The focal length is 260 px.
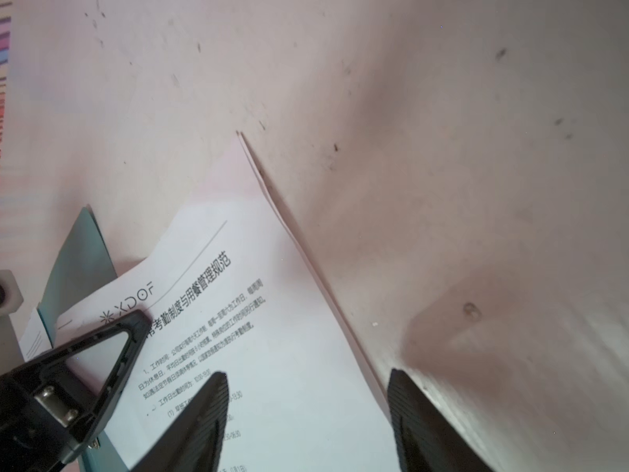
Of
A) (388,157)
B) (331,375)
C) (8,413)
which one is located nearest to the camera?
(388,157)

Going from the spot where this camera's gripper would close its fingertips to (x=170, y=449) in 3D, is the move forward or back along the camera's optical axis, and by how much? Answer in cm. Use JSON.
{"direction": "back", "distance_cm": 3.3}

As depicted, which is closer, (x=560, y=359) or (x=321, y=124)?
(x=560, y=359)

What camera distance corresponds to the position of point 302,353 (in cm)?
12.9

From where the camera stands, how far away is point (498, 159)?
80 millimetres

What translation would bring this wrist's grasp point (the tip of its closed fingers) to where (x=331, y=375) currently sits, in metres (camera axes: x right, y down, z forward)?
(0.012, 0.009, 0.028)

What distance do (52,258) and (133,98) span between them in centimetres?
27.5

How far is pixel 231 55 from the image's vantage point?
0.412 ft

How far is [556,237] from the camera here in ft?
0.250

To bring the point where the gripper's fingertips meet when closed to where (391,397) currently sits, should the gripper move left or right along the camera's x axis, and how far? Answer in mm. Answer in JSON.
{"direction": "right", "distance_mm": 31}

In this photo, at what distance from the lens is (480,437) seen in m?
0.093

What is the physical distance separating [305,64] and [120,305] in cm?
22.0

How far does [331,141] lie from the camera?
0.106 meters

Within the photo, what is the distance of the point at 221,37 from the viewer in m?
0.127

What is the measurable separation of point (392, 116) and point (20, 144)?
0.476 meters

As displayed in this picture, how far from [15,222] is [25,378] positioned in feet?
1.261

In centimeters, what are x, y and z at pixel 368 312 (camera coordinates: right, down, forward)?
(2.1, 2.9, 10.8)

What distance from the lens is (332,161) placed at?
107 millimetres

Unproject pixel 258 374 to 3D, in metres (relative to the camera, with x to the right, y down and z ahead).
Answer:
(-0.032, 0.073, 0.147)

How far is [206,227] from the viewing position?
0.500ft

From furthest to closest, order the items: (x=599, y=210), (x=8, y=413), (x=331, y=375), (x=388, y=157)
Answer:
(x=8, y=413) > (x=331, y=375) > (x=388, y=157) > (x=599, y=210)

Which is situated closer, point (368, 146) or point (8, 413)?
point (368, 146)

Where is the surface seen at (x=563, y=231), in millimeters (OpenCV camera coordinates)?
(68, -1, 75)

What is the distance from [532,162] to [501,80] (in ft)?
0.077

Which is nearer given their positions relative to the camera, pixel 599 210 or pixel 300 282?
pixel 599 210

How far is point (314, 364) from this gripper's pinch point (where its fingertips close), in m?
0.033

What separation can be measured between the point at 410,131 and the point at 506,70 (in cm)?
2.8
